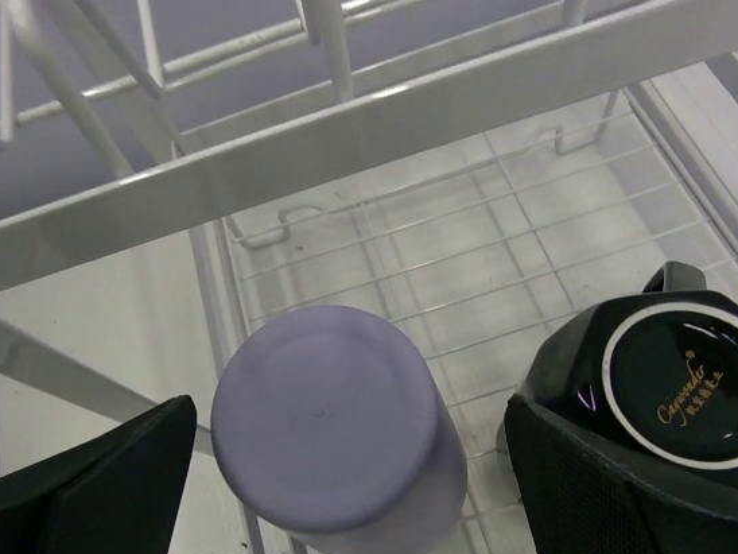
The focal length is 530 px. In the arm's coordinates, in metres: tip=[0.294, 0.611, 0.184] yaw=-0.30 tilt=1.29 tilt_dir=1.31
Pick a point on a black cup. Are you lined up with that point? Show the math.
Black cup: pixel (661, 370)
Going straight down, the gripper lands at: (346, 395)
Error right in the picture ≈ 0.086 m
Error up in the picture ≈ 0.004 m
Picture right, in the arm's axes = (cos(yaw), sin(yaw)) = (cos(-0.30), sin(-0.30)) = (0.955, -0.296)
Picture up, in the arm's axes = (-sin(yaw), cos(yaw)) = (0.296, 0.955)
Move = error right · picture right + error up · picture up = 0.086 · (0.955, -0.296) + 0.004 · (0.296, 0.955) = (0.083, -0.022) m
New position = tip + move = (0.294, 0.611) + (0.083, -0.022) = (0.377, 0.589) m
Distance to move = √(0.083² + (-0.022)²) = 0.086 m
Lined up (within 0.02 m)? 0.086 ≥ 0.02, so no
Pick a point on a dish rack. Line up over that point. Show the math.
Dish rack: pixel (473, 225)
Going straight down, the gripper lands at: (346, 395)
Error right in the picture ≈ 0.058 m
Error up in the picture ≈ 0.157 m
Picture right, in the arm's axes = (cos(yaw), sin(yaw)) = (cos(-0.30), sin(-0.30)) = (0.955, -0.296)
Picture up, in the arm's axes = (-sin(yaw), cos(yaw)) = (0.296, 0.955)
Move = error right · picture right + error up · picture up = 0.058 · (0.955, -0.296) + 0.157 · (0.296, 0.955) = (0.102, 0.133) m
New position = tip + move = (0.294, 0.611) + (0.102, 0.133) = (0.396, 0.744) m
Distance to move = √(0.102² + 0.133²) = 0.168 m
Already lined up (within 0.02 m)? 0.168 ≥ 0.02, so no
